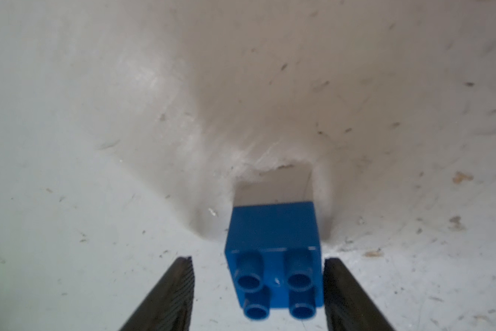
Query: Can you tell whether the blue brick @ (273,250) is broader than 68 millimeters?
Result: no
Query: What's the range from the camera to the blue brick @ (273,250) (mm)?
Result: around 79 millimeters
